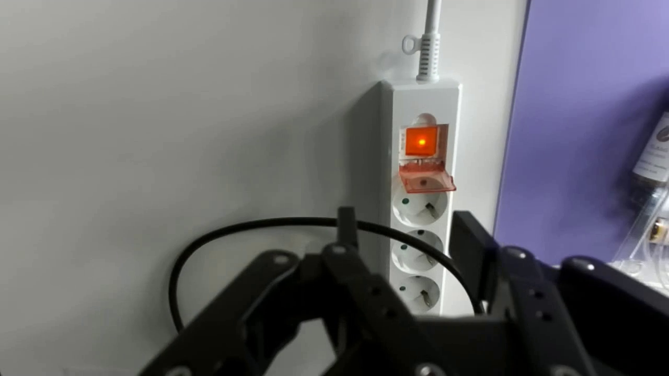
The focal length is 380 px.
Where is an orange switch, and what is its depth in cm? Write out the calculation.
Position in the image: (421, 136)
Edge pixels: (405, 141), (436, 141)
Size in pixels = 436 - 405 = 31 px
Physical size ≈ 2.1 cm
Distance from the camera = focal length * physical size / size in pixels = 380 * 2.1 / 31 = 25.7 cm
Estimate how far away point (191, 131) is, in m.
0.295
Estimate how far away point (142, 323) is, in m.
0.368
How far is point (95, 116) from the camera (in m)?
0.288
